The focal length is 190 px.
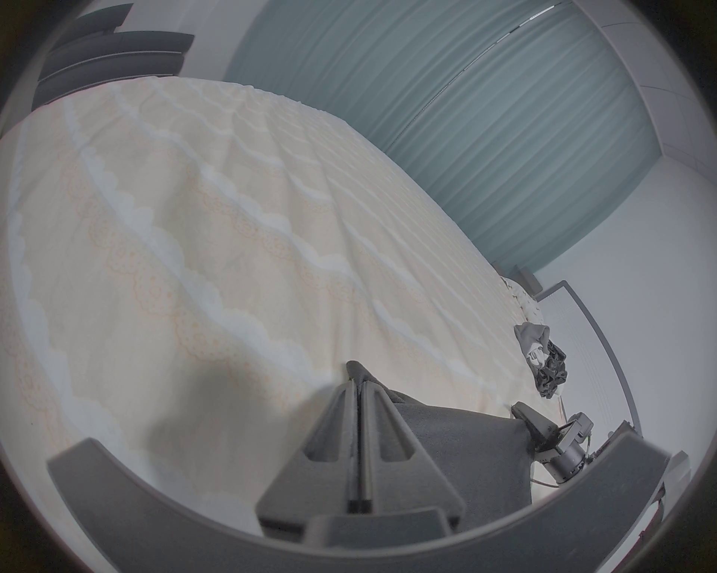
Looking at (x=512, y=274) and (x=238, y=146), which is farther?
(x=512, y=274)

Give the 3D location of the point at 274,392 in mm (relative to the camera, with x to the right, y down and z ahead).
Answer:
(-37, 47, 76)

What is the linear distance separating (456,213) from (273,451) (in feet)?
5.474

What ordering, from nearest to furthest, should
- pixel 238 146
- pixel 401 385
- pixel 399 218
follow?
pixel 401 385 → pixel 238 146 → pixel 399 218

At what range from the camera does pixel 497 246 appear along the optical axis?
4.684ft

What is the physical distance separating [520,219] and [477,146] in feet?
2.225

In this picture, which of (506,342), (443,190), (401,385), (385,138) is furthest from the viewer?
(443,190)

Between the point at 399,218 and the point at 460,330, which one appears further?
the point at 399,218

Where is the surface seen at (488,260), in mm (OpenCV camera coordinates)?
(1193, -239, 1539)

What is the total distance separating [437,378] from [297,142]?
36.8 cm

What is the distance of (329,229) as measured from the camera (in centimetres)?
17.0

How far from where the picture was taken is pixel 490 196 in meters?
1.204

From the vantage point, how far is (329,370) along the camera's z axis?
0.099 meters

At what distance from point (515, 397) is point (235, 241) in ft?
1.500

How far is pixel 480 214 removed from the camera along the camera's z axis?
51.57 inches

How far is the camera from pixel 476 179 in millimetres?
1165

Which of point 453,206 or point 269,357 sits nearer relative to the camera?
point 269,357

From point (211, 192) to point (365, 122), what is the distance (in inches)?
58.86

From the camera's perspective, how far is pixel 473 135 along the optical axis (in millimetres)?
984

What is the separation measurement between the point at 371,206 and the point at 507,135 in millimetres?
1509

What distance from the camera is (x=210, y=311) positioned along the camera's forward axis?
2.99 inches

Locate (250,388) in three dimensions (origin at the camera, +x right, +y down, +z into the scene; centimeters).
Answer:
(-4.6, 4.3, 7.1)

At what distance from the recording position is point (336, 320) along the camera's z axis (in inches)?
4.72
